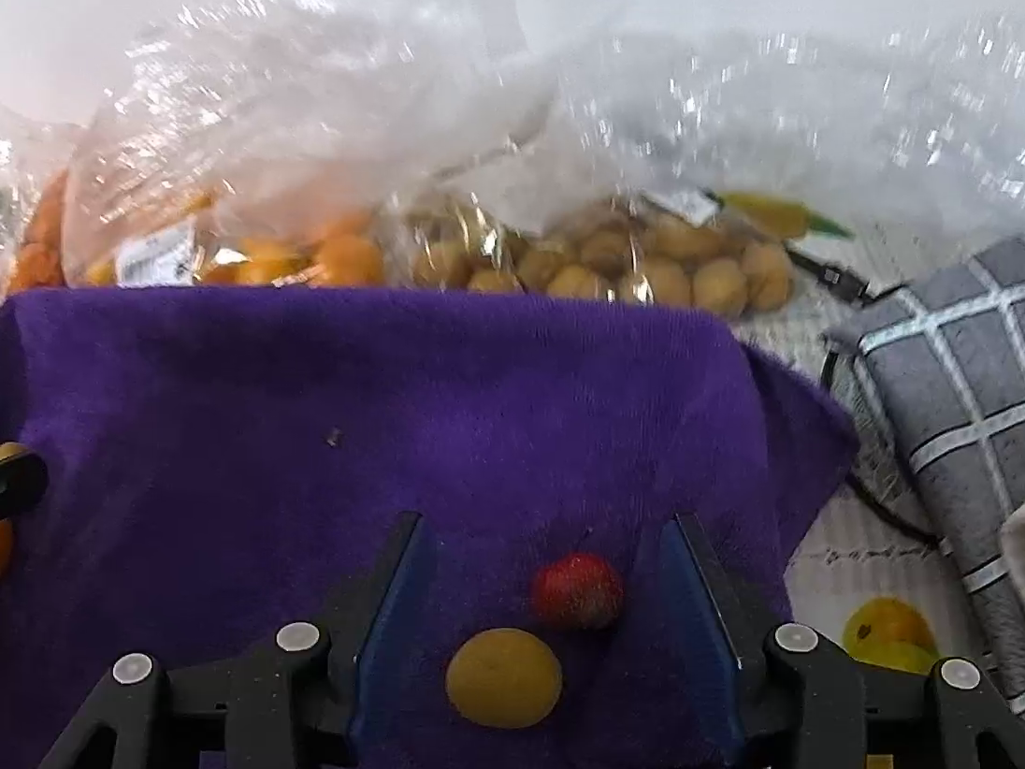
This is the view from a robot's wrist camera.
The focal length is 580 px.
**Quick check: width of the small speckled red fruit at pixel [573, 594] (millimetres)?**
24

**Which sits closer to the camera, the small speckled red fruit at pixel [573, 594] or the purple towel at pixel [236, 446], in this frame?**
small speckled red fruit

